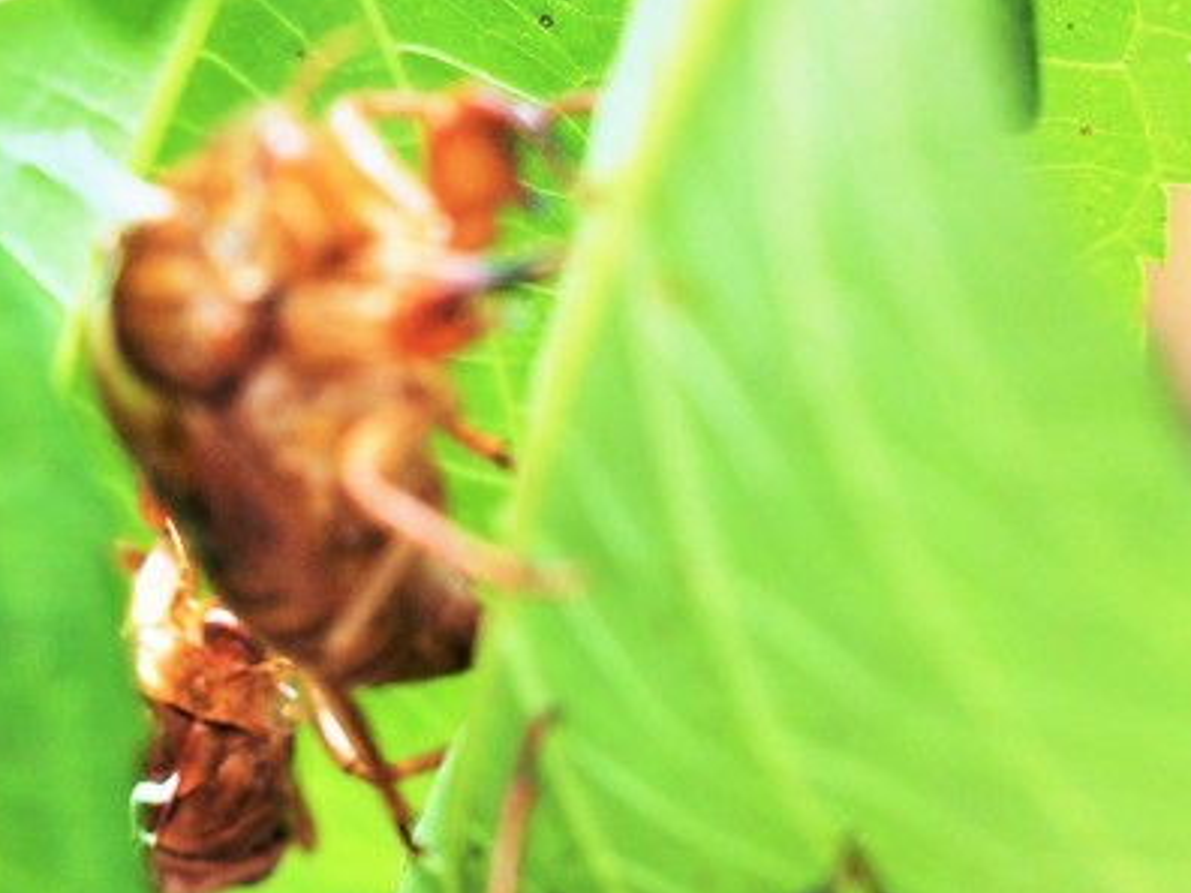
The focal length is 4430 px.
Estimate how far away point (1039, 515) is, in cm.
14.1
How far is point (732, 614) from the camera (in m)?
0.15
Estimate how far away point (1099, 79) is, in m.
0.18
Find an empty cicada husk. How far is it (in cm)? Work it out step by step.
Position in the image: (320, 374)
Endpoints: (341, 97), (395, 819)
Apparent size = sqrt((395 - 341)**2 + (819 - 97)**2) = 724 px
Physical size ~ 2.6 cm
Distance = focal length * physical size / apparent size = 4430 * 2.6 / 724 = 15.9 cm
